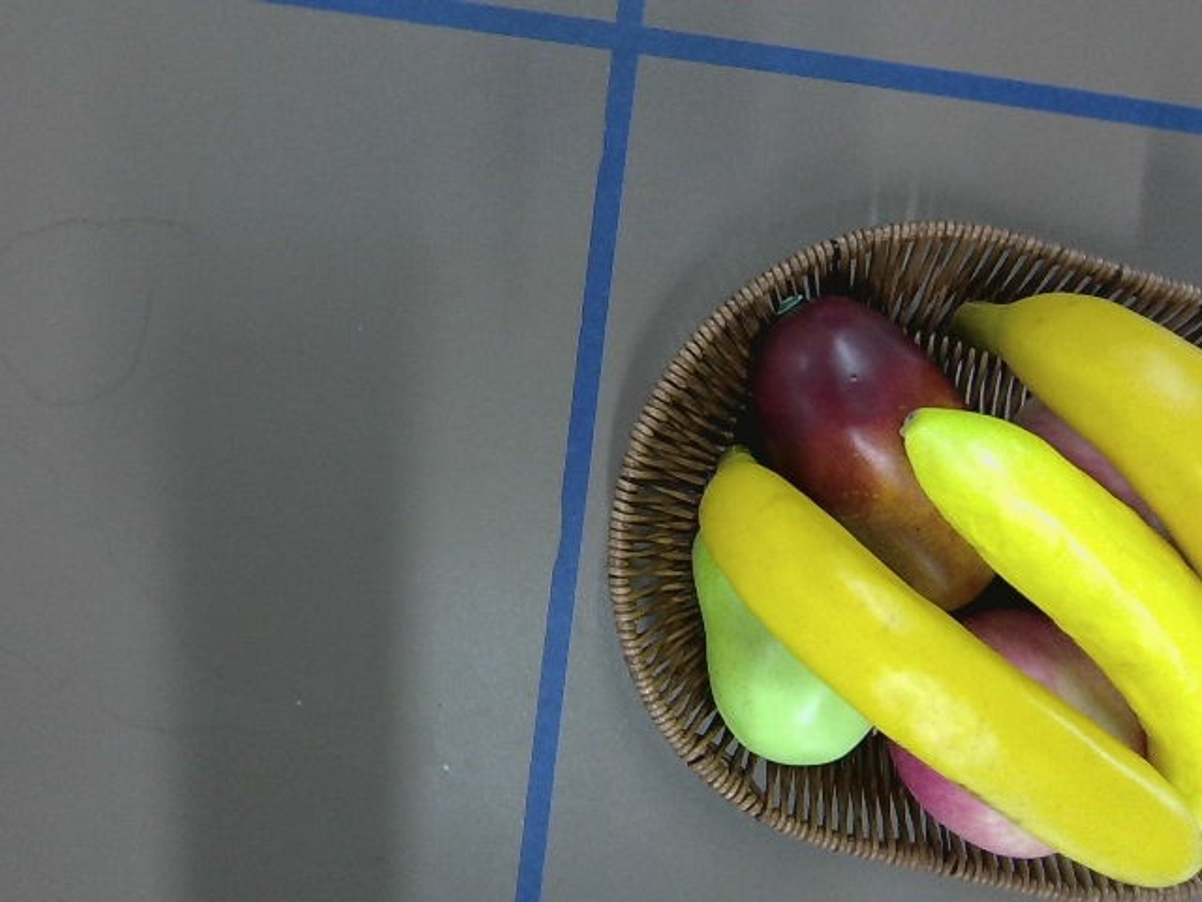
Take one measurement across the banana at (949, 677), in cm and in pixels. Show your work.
Actual size ≈ 3.6 cm
Edge pixels: (898, 743), (978, 641)
Size in pixels = √((978 − 898)² + (743 − 641)²) = 130 px
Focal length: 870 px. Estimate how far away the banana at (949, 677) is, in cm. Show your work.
Distance = focal length × actual size ÷ size in pixels = 870 × 3.6 ÷ 130 = 24.1 cm
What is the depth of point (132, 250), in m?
0.324
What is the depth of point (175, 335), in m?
0.328
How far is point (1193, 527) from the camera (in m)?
0.246
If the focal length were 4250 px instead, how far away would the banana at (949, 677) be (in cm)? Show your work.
Distance = focal length × actual size ÷ size in pixels = 4250 × 3.6 ÷ 130 = 117.7 cm
